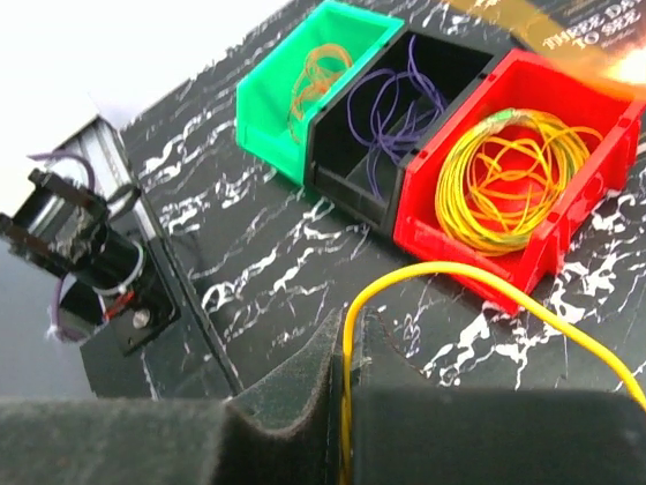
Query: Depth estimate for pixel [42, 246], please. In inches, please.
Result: about 18.0in
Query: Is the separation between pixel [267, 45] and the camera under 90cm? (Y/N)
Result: Y
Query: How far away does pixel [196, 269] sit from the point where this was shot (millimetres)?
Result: about 537mm
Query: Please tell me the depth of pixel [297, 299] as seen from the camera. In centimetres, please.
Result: about 46.1cm
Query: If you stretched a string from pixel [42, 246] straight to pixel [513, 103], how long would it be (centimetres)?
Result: about 42.3cm
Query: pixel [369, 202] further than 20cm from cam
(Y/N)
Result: Y
